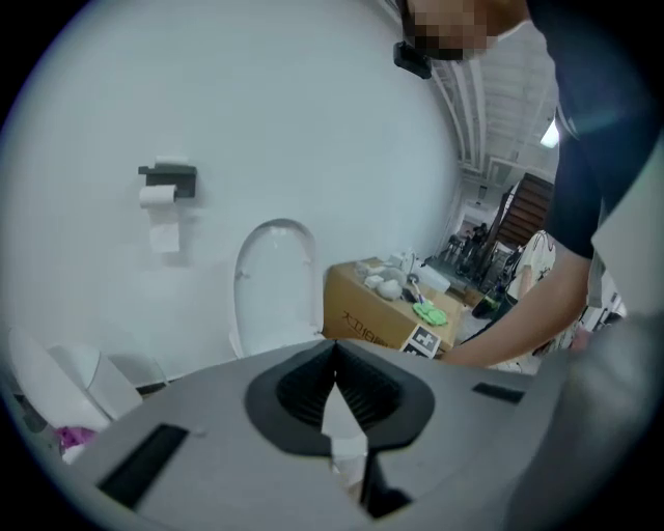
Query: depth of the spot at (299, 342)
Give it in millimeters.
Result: about 627 millimeters
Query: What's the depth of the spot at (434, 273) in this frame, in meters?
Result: about 1.912 meters
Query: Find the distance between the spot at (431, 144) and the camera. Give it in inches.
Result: about 48.3 inches
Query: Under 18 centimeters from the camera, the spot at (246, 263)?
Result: no
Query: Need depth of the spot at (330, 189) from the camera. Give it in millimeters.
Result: about 747 millimeters
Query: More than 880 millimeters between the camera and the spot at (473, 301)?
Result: yes
